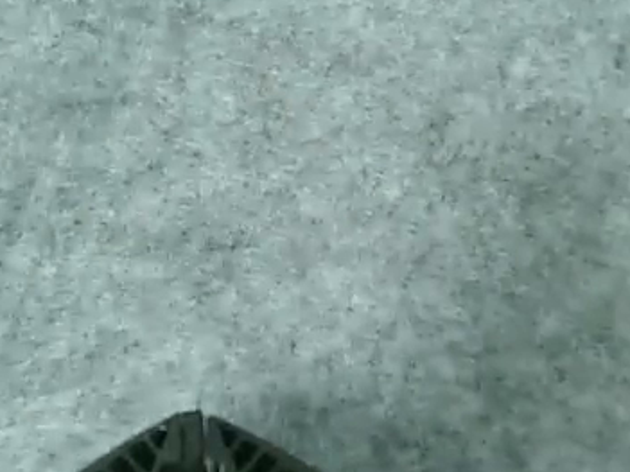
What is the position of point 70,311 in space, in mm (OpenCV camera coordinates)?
(-48, 15, 155)

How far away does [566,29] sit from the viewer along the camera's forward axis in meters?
0.188

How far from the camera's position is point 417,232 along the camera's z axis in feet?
0.552

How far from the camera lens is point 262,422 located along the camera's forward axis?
5.96 inches

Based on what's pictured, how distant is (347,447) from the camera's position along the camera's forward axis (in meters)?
0.151

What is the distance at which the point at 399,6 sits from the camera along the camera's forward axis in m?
0.187

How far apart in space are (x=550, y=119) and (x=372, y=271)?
0.052 m

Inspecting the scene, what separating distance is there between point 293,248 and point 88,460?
5.7 centimetres

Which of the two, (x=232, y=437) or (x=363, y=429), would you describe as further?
(x=363, y=429)

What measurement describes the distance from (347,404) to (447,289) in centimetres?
3.1

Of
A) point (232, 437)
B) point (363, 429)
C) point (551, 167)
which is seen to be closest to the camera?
point (232, 437)

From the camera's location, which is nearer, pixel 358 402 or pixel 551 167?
pixel 358 402

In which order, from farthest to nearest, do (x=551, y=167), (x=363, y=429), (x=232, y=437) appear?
(x=551, y=167) > (x=363, y=429) > (x=232, y=437)

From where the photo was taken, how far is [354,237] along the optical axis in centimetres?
16.6

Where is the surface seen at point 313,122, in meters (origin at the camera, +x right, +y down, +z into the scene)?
(0.000, -0.024, 0.174)

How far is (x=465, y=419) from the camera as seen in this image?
0.156m

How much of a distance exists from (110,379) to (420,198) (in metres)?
0.073

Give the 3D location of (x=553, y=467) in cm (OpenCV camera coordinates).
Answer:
(4.5, 4.4, 15.4)

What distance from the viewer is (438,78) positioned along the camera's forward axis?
0.181 meters

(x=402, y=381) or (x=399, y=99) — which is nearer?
(x=402, y=381)

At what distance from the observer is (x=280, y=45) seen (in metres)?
0.180

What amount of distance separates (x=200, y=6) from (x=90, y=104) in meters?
0.033

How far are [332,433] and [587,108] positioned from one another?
0.089 meters
